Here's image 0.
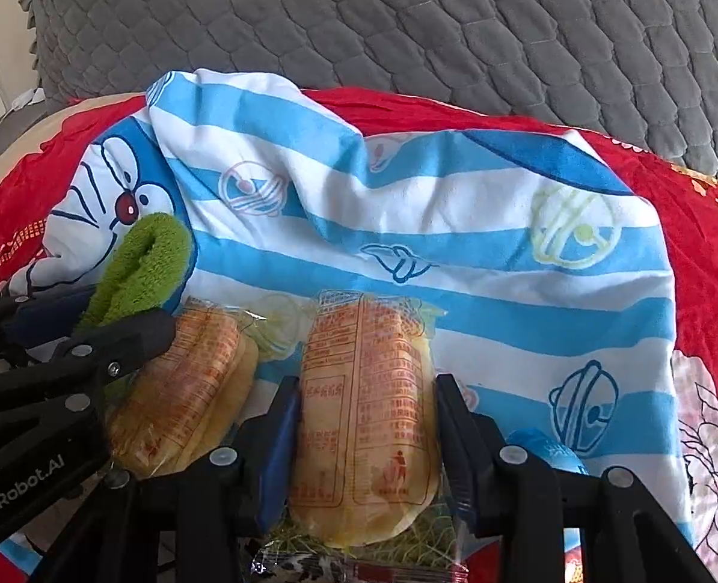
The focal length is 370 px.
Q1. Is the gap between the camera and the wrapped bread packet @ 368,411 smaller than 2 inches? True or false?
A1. false

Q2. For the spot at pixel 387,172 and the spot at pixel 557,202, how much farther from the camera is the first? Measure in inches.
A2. 1.1

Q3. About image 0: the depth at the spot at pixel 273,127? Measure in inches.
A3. 5.4

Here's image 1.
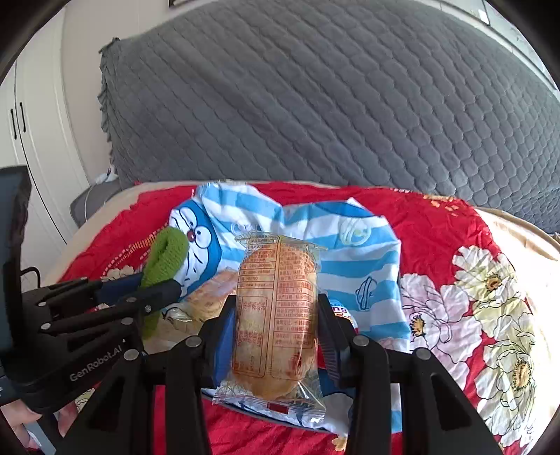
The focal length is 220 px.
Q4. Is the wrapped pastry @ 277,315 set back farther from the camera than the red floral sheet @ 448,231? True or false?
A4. false

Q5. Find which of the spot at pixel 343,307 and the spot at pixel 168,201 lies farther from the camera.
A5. spot at pixel 168,201

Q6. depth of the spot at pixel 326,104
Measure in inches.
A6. 14.7

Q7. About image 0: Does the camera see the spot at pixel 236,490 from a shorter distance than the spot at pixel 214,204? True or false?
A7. true

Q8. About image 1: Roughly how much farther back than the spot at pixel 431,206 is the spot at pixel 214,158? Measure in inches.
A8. 8.3

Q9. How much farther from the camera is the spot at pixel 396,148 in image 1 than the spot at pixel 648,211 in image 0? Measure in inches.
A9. 10.9

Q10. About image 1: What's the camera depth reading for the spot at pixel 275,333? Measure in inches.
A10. 3.4

